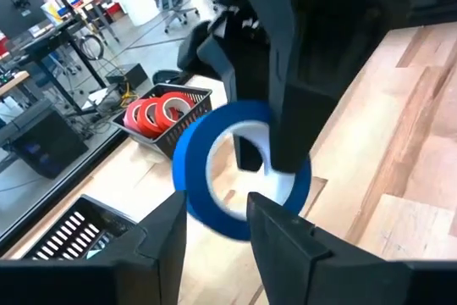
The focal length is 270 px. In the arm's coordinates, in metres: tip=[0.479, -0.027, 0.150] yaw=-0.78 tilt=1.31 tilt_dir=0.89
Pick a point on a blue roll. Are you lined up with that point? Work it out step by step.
Blue roll: pixel (241, 119)
Going straight down, the gripper lands at: (219, 206)
Gap right in the image ≈ 0.018 m
Gap up in the image ≈ 0.026 m
Image right, in the arm's axes = (cos(yaw), sin(yaw)) = (cos(-0.78), sin(-0.78)) = (0.711, -0.703)
Image up, in the arm's axes = (-sin(yaw), cos(yaw)) = (0.703, 0.711)
Move = gap right * image right + gap up * image up = 0.018 * (0.711, -0.703) + 0.026 * (0.703, 0.711) = (0.031, 0.006) m
Goal = tip + move = (0.479, -0.027) + (0.031, 0.006) = (0.510, -0.021) m
Distance to move = sqrt(0.031^2 + 0.006^2) = 0.032 m
Lined up (within 0.02 m)? 0.032 >= 0.02, so no
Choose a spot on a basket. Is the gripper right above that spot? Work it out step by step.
Basket: pixel (162, 144)
Going straight down, the gripper lands at: (219, 206)
Gap right in the image ≈ -0.089 m
Gap up in the image ≈ 0.219 m
Image right, in the arm's axes = (cos(yaw), sin(yaw)) = (cos(-0.78), sin(-0.78)) = (0.711, -0.703)
Image up, in the arm's axes = (-sin(yaw), cos(yaw)) = (0.703, 0.711)
Move = gap right * image right + gap up * image up = -0.089 * (0.711, -0.703) + 0.219 * (0.703, 0.711) = (0.091, 0.218) m
Goal = tip + move = (0.479, -0.027) + (0.091, 0.218) = (0.570, 0.191) m
Distance to move = sqrt(0.091^2 + 0.218^2) = 0.236 m
Lined up (within 0.02 m)? 0.236 >= 0.02, so no
